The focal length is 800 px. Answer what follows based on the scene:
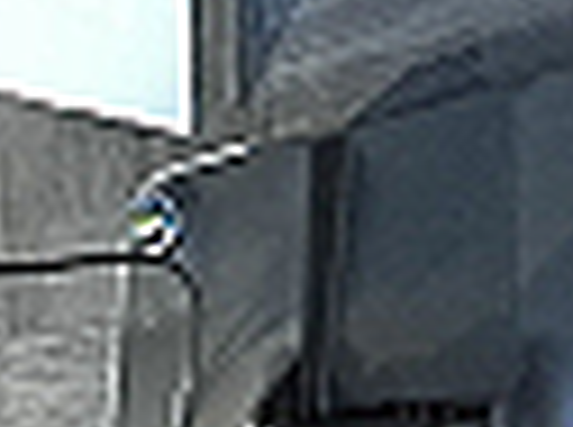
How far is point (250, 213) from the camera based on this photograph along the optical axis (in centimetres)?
71.0

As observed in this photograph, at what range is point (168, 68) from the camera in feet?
3.53

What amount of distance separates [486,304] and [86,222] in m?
0.86

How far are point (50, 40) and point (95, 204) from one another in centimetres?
39.5

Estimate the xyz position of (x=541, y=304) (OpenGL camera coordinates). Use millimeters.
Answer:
(171, -61, -512)

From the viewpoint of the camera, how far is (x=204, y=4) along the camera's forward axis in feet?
3.85

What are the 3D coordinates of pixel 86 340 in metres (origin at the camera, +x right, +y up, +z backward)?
(-0.297, -0.195, -1.277)

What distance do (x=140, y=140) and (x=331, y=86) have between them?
0.36 meters

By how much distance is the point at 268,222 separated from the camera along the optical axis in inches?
27.31

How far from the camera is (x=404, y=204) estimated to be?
0.65 meters

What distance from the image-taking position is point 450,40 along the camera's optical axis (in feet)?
2.98

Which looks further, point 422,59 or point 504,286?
point 422,59

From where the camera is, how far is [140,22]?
105.2 centimetres

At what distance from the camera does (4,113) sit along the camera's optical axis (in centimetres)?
148.4

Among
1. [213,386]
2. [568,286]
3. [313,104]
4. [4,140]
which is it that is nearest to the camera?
[568,286]

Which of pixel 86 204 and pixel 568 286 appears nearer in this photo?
pixel 568 286

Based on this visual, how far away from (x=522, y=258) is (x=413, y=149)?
0.16 meters

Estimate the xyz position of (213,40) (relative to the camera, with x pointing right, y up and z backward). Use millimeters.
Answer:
(-97, 243, -1157)

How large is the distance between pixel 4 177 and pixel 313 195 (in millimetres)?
930

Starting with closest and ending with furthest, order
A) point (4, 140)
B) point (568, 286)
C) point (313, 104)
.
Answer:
1. point (568, 286)
2. point (313, 104)
3. point (4, 140)

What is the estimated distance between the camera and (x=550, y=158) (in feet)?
1.75

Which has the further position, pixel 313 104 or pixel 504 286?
pixel 313 104

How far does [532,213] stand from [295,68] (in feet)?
1.88
